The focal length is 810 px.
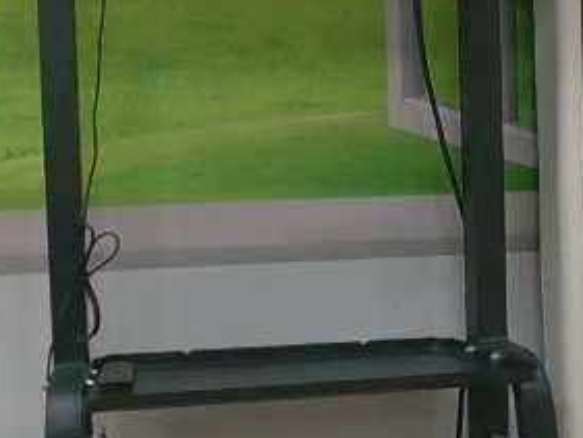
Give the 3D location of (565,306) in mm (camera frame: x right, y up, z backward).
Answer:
(345, -111, -1031)

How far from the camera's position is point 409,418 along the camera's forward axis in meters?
1.132

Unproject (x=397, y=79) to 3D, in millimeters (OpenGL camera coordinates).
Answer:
(144, 189, -1130)

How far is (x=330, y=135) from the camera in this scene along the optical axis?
1.116 m

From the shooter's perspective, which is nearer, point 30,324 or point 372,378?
point 372,378

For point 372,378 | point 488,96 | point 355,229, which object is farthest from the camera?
point 355,229

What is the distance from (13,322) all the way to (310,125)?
475mm

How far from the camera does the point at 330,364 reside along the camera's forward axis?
0.930 meters

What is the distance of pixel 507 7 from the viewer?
3.761ft

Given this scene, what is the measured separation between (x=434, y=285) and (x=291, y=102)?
32.1cm

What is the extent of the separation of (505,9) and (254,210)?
44.5 centimetres

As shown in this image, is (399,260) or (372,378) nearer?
(372,378)

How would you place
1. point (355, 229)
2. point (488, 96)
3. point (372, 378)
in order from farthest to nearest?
point (355, 229) → point (488, 96) → point (372, 378)

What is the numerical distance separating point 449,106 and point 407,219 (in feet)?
0.536

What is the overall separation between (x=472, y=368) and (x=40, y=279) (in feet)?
1.849

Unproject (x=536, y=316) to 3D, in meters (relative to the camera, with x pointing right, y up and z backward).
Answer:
(0.342, -0.138, -1.141)

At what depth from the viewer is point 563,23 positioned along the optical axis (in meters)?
1.040

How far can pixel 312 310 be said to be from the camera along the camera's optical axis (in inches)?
43.73

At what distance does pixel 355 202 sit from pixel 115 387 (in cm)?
42.9

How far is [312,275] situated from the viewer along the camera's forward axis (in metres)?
1.111

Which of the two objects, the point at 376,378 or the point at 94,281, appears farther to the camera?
the point at 94,281

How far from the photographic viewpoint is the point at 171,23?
3.563 feet

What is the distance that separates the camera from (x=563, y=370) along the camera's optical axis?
1.030 m
